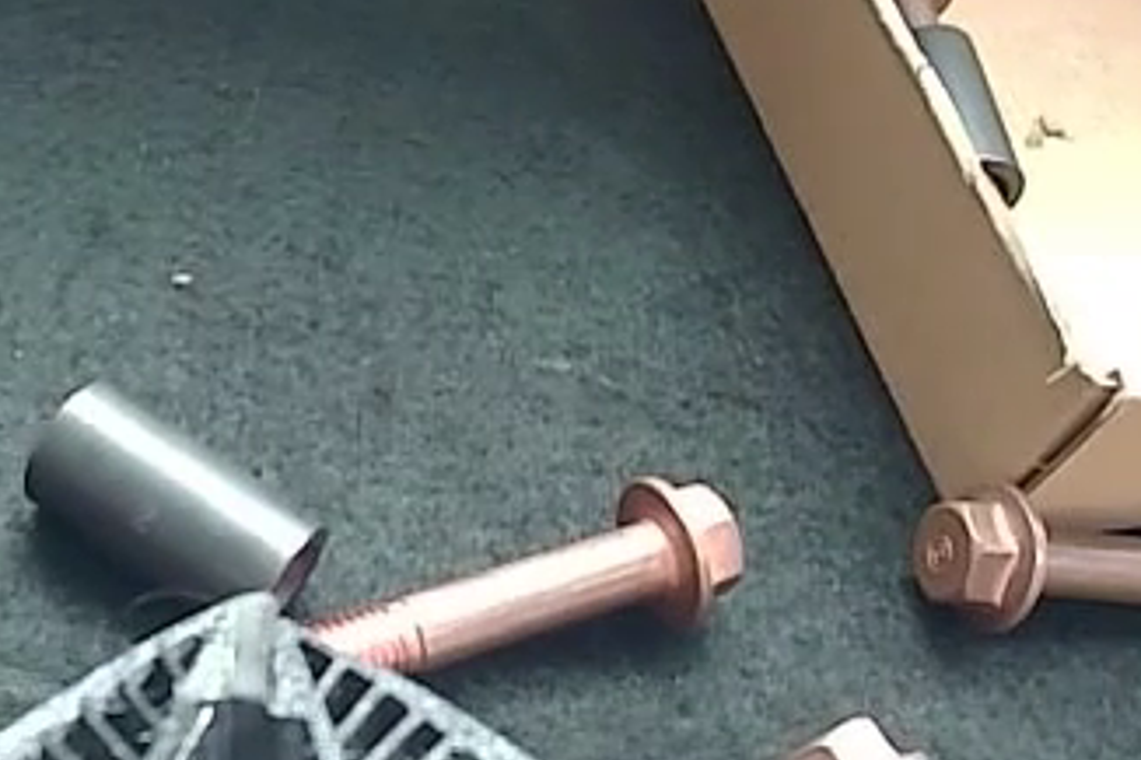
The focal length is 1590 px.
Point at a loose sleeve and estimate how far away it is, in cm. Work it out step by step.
Position in the image: (169, 502)
Edges: (126, 575), (209, 454)
Span in the image = sqrt((209 - 126)**2 + (575 - 454)**2) = 147 px
Physical span ~ 1.7 cm
Distance from the camera = focal length * physical span / span in the image = 1590 * 1.7 / 147 = 18.4 cm
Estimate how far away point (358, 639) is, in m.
0.18
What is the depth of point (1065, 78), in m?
0.29
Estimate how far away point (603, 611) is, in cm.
19.4
